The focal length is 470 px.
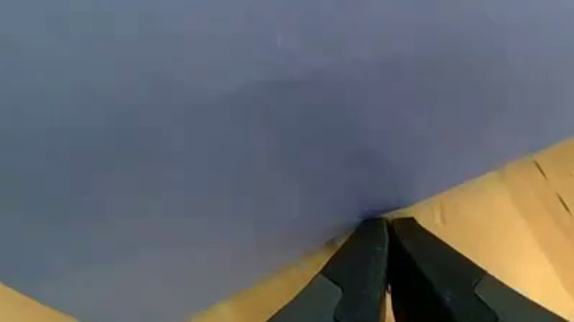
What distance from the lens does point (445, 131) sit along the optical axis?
9.9 centimetres

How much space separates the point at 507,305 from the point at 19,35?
4.48 inches

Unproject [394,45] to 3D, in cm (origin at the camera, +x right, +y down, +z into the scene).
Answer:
(2.3, -2.5, 9.8)

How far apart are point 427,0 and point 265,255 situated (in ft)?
0.222

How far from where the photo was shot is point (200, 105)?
10.8cm

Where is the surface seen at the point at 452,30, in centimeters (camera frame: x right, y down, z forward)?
(3.5, -2.8, 9.5)

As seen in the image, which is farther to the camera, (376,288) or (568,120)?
(568,120)

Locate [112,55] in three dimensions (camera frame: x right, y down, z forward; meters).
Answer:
(-0.038, -0.024, 0.109)

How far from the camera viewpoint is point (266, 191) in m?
0.108

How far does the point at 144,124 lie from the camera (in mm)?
111

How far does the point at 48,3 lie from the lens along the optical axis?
0.359ft

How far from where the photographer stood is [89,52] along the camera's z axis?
11.0 centimetres

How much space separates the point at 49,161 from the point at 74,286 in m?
0.031

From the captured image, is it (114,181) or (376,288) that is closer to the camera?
(376,288)

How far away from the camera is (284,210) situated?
0.356ft

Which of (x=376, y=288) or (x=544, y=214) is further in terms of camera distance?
(x=544, y=214)

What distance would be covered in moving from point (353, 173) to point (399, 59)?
0.027m

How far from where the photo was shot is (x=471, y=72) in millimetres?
96

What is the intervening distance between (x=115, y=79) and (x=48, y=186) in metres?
0.031

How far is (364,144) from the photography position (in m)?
0.103

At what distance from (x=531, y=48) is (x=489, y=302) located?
0.190 ft
